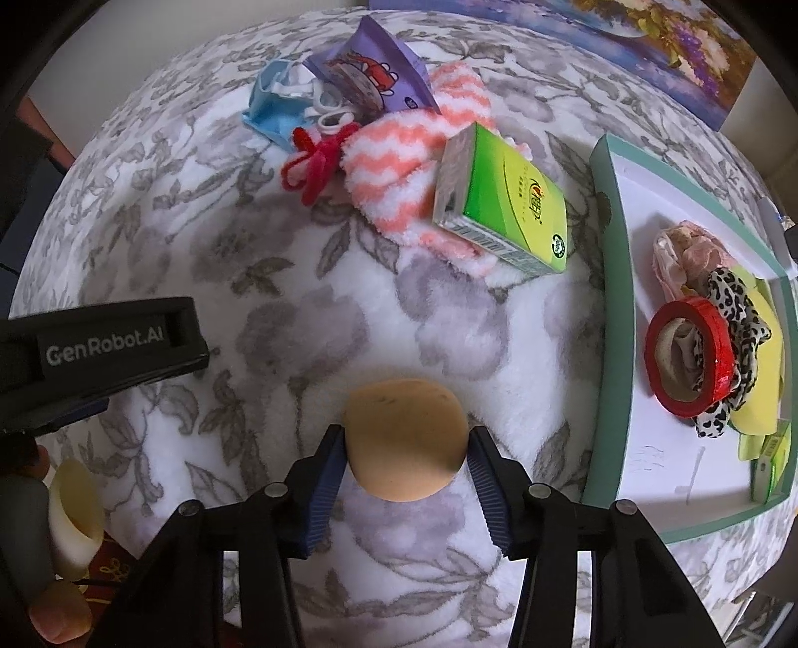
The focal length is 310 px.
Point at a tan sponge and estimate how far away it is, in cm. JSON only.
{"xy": [407, 439], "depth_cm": 10.4}
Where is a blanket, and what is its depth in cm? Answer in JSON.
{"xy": [299, 309], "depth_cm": 13.9}
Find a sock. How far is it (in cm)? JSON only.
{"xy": [399, 170], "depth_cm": 11.8}
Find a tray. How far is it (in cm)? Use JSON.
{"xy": [613, 309], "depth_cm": 12.5}
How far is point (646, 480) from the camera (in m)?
0.116
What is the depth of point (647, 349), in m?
0.123
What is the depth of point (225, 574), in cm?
11.1
